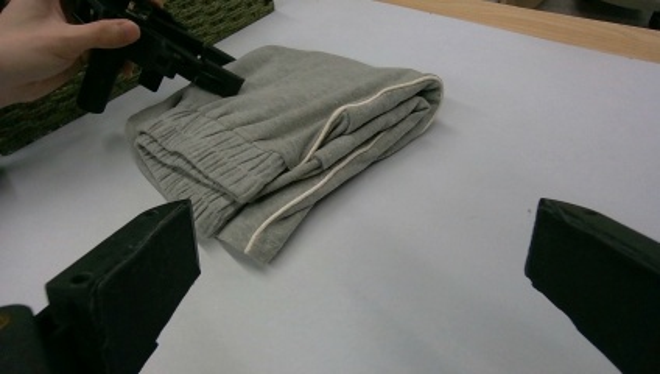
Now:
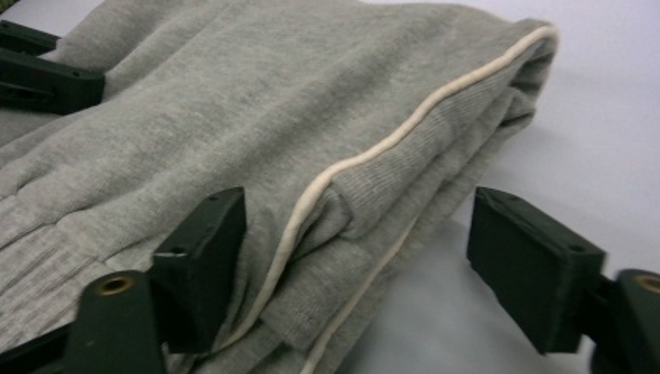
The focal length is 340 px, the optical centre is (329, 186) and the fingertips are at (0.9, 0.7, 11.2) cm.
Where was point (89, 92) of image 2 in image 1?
[236, 86]
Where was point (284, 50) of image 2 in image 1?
[335, 80]
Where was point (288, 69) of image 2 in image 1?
[336, 87]
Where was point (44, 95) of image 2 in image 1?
[220, 83]
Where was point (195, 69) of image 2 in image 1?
[294, 84]
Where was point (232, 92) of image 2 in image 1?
[310, 93]
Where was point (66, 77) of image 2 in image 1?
[231, 76]
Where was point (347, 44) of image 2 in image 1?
[363, 79]
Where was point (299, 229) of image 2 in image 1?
[331, 124]
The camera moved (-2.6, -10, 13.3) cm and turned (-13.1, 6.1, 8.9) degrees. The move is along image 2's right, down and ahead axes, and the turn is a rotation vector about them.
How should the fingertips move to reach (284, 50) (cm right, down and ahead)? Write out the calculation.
Same point in image 1: (335, 80)
Lens distortion: small
Corrected for the turn = (335, 80) rotated by (13.1, -6.1, -8.9) degrees = (272, -11)
Shift in y = -11 - 50 = -61 px
Pixels from centre = -11 - 186 = -197 px
Depth = (focal length · move down - pixels from centre · move ahead) / shift = (340 · (-10) - (-197) · 13.3) / (-61) = (-3400 - (-2620.1)) / (-61) = -779.9 / (-61) = 12.8 cm
Right of the camera = (x - centre x) · depth / focal length = (284 - 329) · 12.8 / 340 = -1.7 cm
Down from the camera = (y - centre y) · depth / focal length = (50 - 186) · 12.8 / 340 = -5.1 cm
From the fingertips = (right, down, depth) - fingertips = (-1.7, -5.1, 12.8) - (0.9, 0.7, 11.2) = (-2.6, -5.8, 1.6) cm
Is that point where the fingertips would close? no
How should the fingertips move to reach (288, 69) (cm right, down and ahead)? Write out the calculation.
Same point in image 1: (336, 87)
Lens distortion: small
Corrected for the turn = (336, 87) rotated by (13.1, -6.1, -8.9) degrees = (275, -3)
Shift in y = -3 - 69 = -72 px
Pixels from centre = -3 - 186 = -189 px
Depth = (focal length · move down - pixels from centre · move ahead) / shift = (340 · (-10) - (-189) · 13.3) / (-72) = (-3400 - (-2513.7)) / (-72) = -886.3 / (-72) = 12.3 cm
Right of the camera = (x - centre x) · depth / focal length = (288 - 329) · 12.3 / 340 = -1.5 cm
Down from the camera = (y - centre y) · depth / focal length = (69 - 186) · 12.3 / 340 = -4.2 cm
From the fingertips = (right, down, depth) - fingertips = (-1.5, -4.2, 12.3) - (0.9, 0.7, 11.2) = (-2.4, -4.9, 1.1) cm
Is that point where the fingertips would close? no
